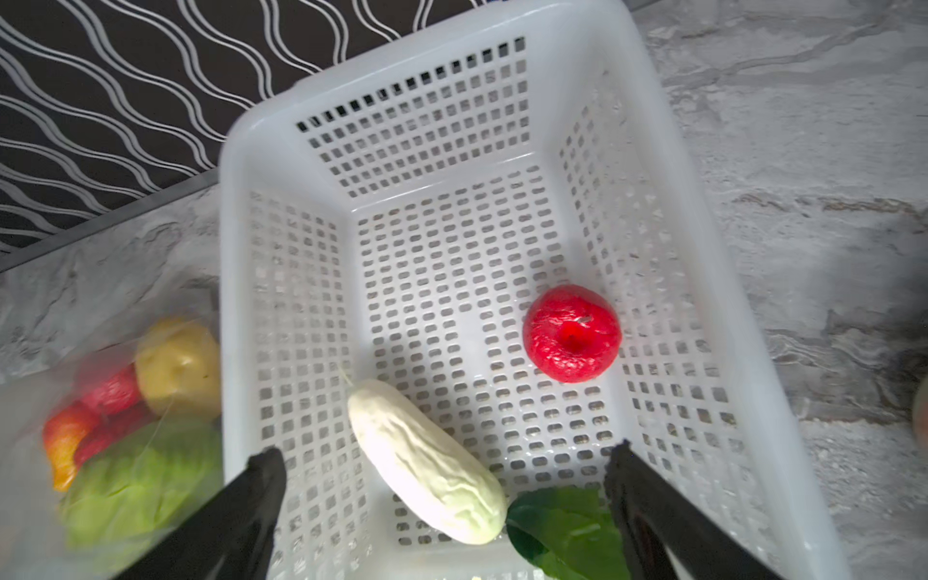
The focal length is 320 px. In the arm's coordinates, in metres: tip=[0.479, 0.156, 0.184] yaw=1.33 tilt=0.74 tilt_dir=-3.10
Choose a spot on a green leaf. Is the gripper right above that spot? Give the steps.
Green leaf: at (567, 532)
Going straight down, the gripper lands at: (497, 403)
Offset right in the image ≈ 0.043 m
Offset up in the image ≈ -0.072 m
Image right, in the arm's axes = (cos(yaw), sin(yaw)) = (cos(1.33), sin(1.33)) = (0.238, 0.971)
Image up, in the arm's axes = (-sin(yaw), cos(yaw)) = (-0.971, 0.238)
Move = offset right × image right + offset up × image up = 0.043 × (0.238, 0.971) + (-0.072) × (-0.971, 0.238) = (0.080, 0.025) m
Target = tip + move = (0.479, 0.156) + (0.080, 0.025) = (0.559, 0.181) m
Length of the move = √(0.080² + 0.025²) = 0.084 m
Lined up (within 0.02 m)? 0.084 ≥ 0.02, so no
